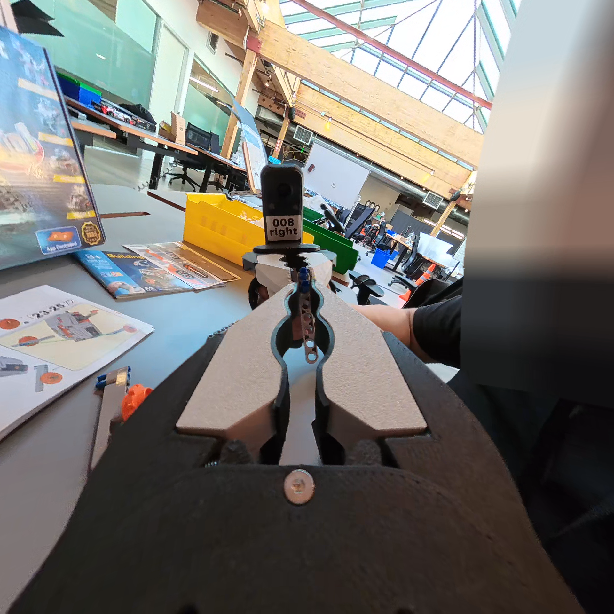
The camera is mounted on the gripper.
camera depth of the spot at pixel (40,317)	254 mm
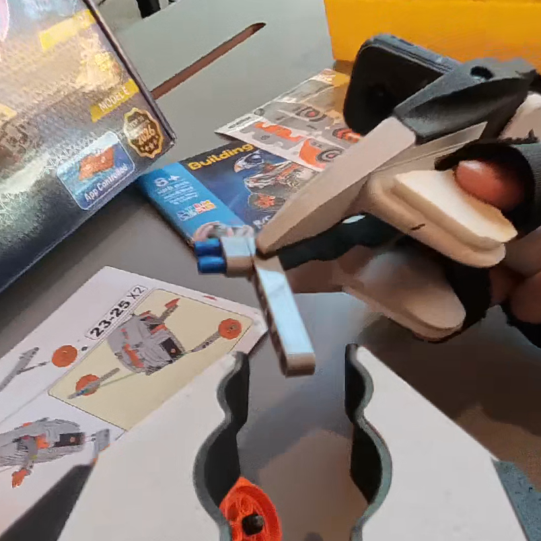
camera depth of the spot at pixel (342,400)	244 mm
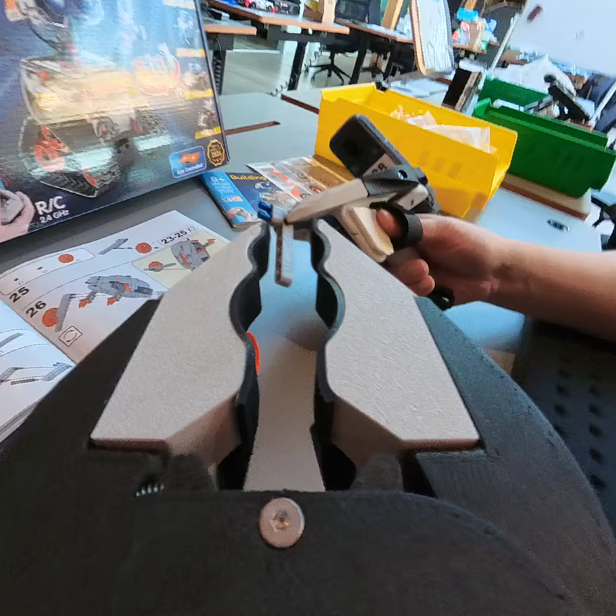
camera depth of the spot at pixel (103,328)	256 mm
